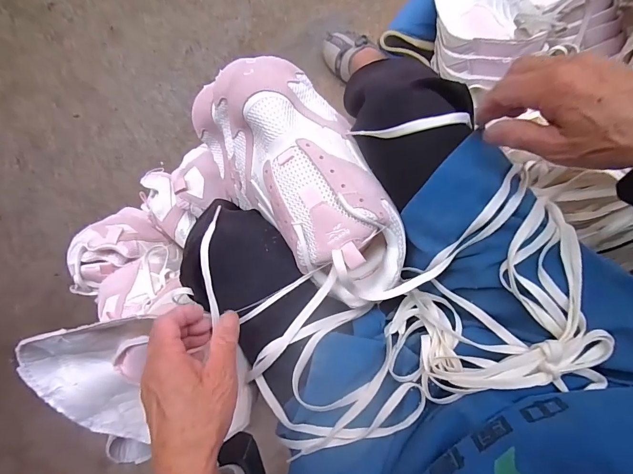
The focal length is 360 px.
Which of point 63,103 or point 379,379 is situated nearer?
point 379,379

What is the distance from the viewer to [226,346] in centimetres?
29.3

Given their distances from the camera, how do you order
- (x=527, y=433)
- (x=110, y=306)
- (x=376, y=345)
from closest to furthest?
(x=527, y=433) < (x=376, y=345) < (x=110, y=306)

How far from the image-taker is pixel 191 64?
31.13 inches

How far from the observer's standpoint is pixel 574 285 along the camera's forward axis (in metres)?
0.302

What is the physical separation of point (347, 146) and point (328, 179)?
0.161 feet

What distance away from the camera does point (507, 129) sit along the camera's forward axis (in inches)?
10.63

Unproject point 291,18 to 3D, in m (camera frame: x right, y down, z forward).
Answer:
(-0.053, -0.464, 0.773)

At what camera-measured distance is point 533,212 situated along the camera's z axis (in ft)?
1.044

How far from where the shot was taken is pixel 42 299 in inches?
34.27

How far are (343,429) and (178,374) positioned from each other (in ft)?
0.509

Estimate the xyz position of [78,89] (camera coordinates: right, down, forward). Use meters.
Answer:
(-0.547, -0.340, 0.836)

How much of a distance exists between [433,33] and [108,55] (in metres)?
0.700

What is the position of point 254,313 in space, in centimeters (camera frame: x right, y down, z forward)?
(-5.6, 7.0, 32.9)

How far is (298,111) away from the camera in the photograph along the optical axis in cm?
34.4

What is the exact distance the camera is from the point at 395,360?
1.183 feet

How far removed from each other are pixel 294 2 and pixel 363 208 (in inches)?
26.04

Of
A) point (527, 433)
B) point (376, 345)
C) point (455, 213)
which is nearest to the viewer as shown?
point (527, 433)

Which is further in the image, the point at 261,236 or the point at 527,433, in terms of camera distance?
the point at 261,236

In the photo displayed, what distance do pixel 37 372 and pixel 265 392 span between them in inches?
8.73

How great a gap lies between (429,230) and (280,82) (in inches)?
7.69

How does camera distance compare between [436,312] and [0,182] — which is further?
[0,182]

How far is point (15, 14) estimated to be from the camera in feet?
2.806
